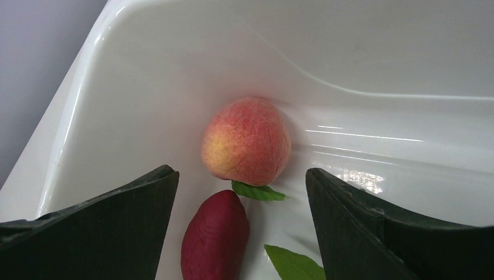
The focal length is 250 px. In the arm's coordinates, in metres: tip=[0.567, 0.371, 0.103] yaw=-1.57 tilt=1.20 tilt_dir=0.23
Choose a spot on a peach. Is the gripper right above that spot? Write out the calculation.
Peach: pixel (247, 140)
Going straight down, the gripper lands at: (267, 176)
Offset right in the picture ≈ -0.005 m
Offset up in the picture ≈ 0.023 m
Picture right, in the arm's axes = (cos(yaw), sin(yaw)) = (cos(-1.57), sin(-1.57)) = (0.001, -1.000)
Picture up, in the arm's axes = (-sin(yaw), cos(yaw)) = (1.000, 0.001)
Move = offset right × picture right + offset up × picture up = -0.005 × (0.001, -1.000) + 0.023 × (1.000, 0.001) = (0.023, 0.005) m
Target = tip + move = (0.567, 0.371) + (0.023, 0.005) = (0.590, 0.376) m
Distance to move = √(0.023² + 0.005²) = 0.024 m
Lined up (within 0.02 m)? 0.024 ≥ 0.02, so no
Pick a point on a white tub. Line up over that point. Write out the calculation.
White tub: pixel (379, 64)
Going straight down, the gripper lands at: (267, 176)
Offset right in the picture ≈ 0.079 m
Offset up in the picture ≈ 0.051 m
Picture right, in the arm's axes = (cos(yaw), sin(yaw)) = (cos(-1.57), sin(-1.57)) = (0.001, -1.000)
Picture up, in the arm's axes = (-sin(yaw), cos(yaw)) = (1.000, 0.001)
Move = offset right × picture right + offset up × picture up = 0.079 × (0.001, -1.000) + 0.051 × (1.000, 0.001) = (0.051, -0.079) m
Target = tip + move = (0.567, 0.371) + (0.051, -0.079) = (0.618, 0.292) m
Distance to move = √(0.051² + (-0.079)²) = 0.094 m
Lined up before moving (within 0.02 m)? 0.094 ≥ 0.02, so no
